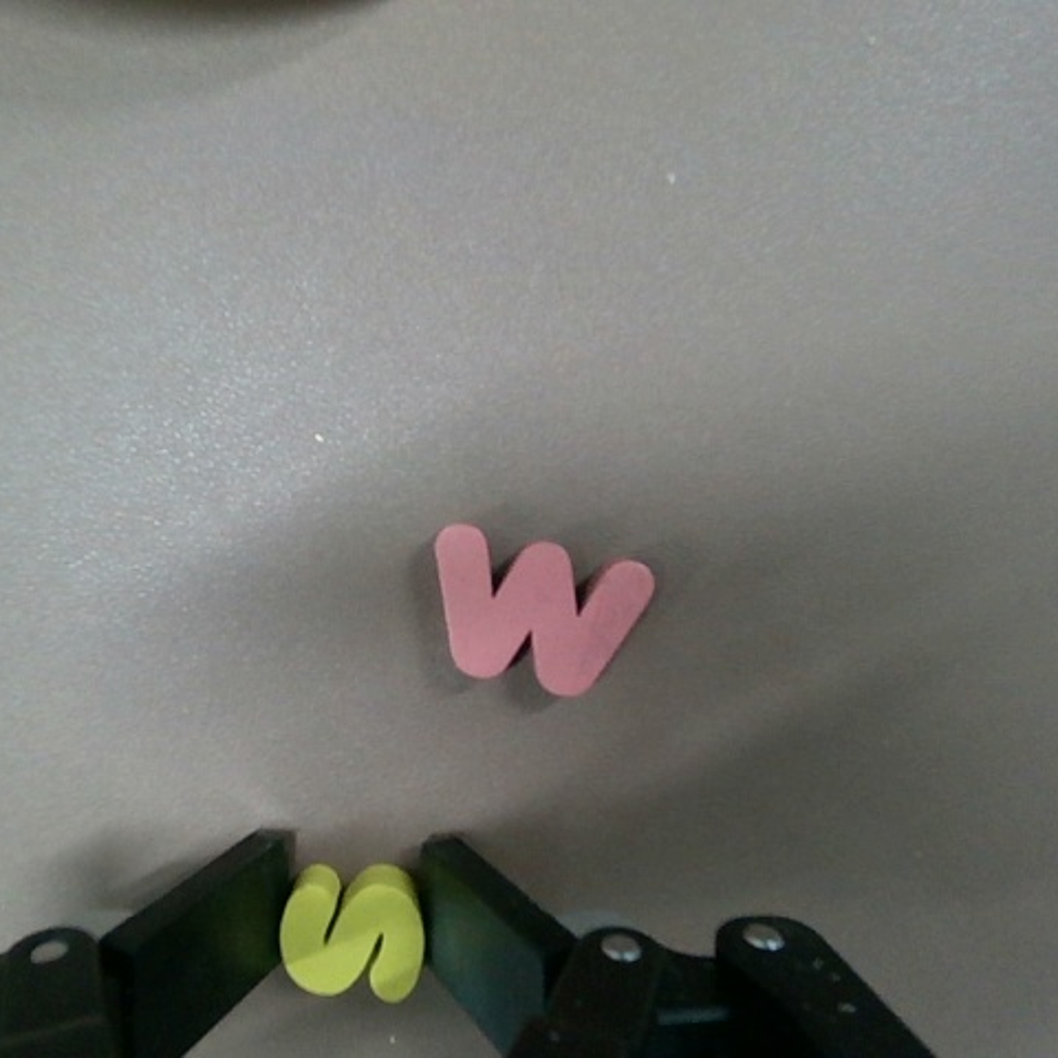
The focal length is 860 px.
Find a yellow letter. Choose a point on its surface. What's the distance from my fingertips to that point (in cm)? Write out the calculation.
Where the fingertips would meet: at (354, 861), depth ≈ 16.4 cm
Yellow letter: at (380, 920), depth ≈ 13.7 cm
Forward = object depth − fingertip depth = 13.7 − 16.4 = -2.7 cm
Right of the fingertips ≈ 0.6 cm
Down from the fingertips ≈ -0.1 cm
Total distance = √(forward² + right² + down²) = √((-2.7)² + 0.6² + (-0.1)²) = 2.8 cm
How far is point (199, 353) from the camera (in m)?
0.146
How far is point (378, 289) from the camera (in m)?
0.144
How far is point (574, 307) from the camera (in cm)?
14.4
